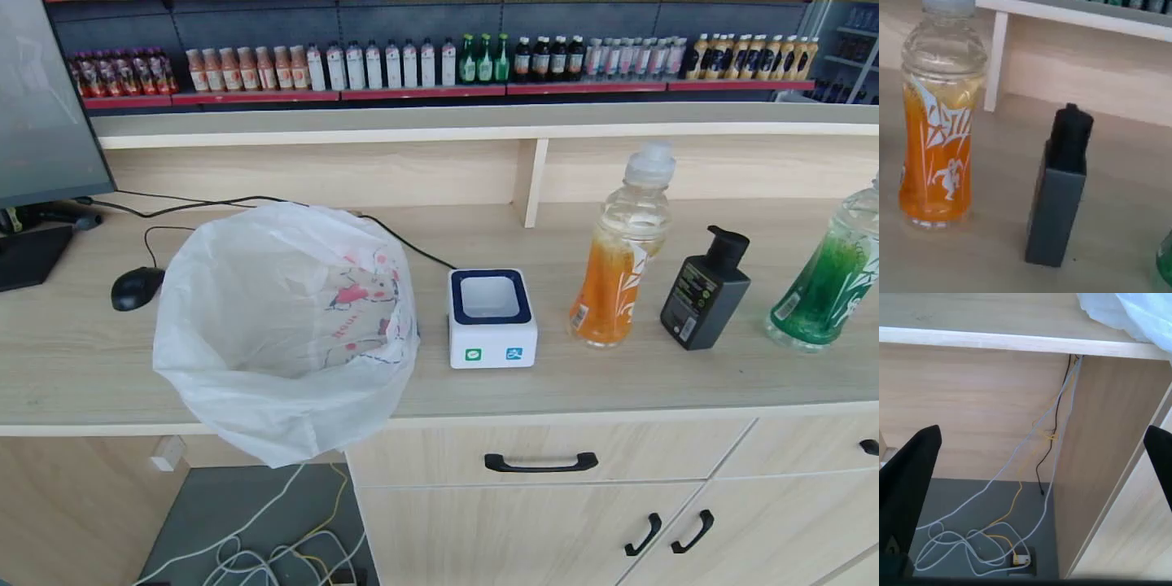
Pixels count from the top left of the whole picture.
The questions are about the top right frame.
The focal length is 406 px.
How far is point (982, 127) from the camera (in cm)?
57.5
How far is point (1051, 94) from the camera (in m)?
0.680
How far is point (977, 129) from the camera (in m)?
0.569
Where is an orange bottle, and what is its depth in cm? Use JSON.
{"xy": [941, 104], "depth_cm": 31.9}
